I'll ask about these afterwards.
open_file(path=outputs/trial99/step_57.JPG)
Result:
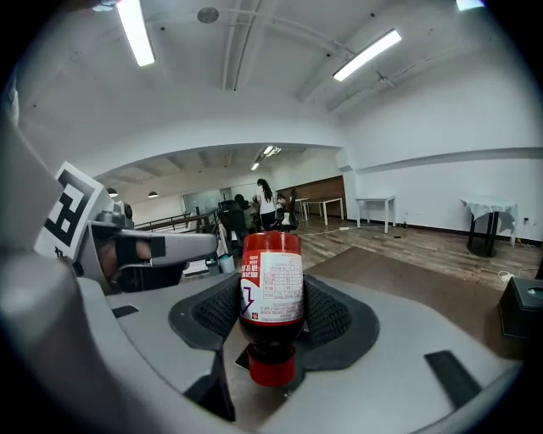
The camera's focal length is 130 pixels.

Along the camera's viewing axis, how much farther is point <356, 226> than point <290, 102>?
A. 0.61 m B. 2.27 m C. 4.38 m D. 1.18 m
A
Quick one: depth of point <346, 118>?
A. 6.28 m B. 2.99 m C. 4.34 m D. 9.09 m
B
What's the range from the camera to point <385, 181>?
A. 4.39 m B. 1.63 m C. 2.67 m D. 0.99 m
C
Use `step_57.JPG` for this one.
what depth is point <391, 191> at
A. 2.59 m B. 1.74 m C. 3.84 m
A
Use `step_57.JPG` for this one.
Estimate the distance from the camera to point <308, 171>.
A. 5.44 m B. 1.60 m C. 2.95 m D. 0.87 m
A
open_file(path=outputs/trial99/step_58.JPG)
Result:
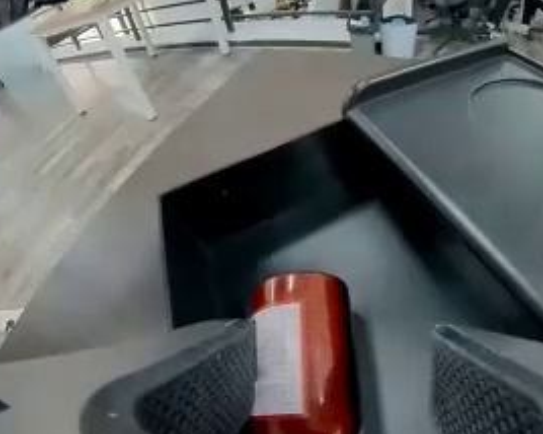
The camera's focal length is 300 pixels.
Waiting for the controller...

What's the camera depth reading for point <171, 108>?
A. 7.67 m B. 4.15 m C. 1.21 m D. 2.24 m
D
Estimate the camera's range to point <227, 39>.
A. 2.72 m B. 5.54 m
A
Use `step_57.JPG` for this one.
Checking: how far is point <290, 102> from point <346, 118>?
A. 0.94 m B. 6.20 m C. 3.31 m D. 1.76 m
D
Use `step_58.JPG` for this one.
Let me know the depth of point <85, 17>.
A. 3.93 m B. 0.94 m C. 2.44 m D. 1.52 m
D
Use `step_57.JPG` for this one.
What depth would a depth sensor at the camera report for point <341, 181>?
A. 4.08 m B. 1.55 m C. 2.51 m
A
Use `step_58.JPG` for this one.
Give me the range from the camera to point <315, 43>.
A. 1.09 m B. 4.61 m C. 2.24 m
C
